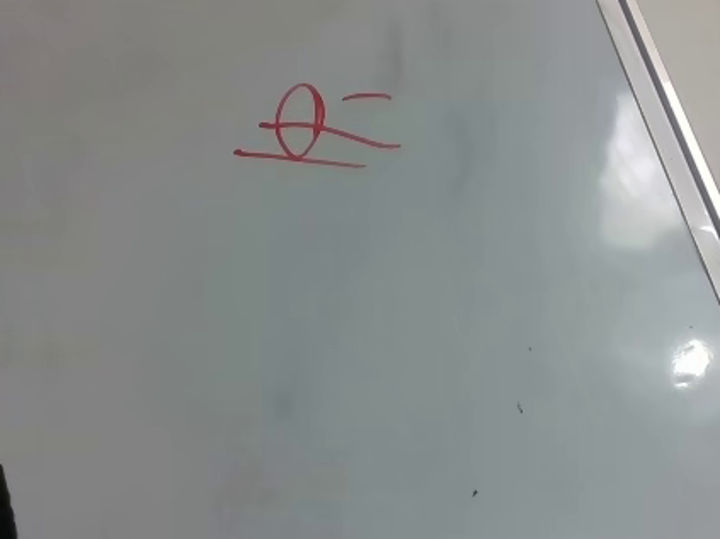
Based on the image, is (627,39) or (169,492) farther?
(627,39)

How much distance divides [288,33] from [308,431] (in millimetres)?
231

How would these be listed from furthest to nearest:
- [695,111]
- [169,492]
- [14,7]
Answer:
[14,7] → [695,111] → [169,492]

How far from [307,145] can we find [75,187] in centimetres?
10.5

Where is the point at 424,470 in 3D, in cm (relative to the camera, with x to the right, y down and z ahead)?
(2.4, 7.3, 37.6)

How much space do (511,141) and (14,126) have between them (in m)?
0.24

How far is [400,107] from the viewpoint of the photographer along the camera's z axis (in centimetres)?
49.3

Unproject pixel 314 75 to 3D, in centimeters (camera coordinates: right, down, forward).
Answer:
(-2.2, -9.5, 51.2)

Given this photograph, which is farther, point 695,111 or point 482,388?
point 695,111

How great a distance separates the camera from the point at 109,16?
1.820ft

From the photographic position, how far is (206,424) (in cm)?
39.7

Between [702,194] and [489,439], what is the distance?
15.0 cm

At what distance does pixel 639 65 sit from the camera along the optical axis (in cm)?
49.1

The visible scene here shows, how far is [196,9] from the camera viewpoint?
55.2cm

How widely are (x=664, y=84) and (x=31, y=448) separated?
0.32 metres

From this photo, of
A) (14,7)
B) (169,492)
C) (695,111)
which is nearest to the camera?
(169,492)

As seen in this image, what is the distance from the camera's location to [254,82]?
1.686 feet

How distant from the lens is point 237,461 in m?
0.39

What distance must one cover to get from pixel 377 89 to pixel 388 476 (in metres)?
0.21

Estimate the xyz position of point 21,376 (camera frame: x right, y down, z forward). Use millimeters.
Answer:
(-132, 42, 419)

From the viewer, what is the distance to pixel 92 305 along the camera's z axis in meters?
0.44

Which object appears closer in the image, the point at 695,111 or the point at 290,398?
the point at 290,398

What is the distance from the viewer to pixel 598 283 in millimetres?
419
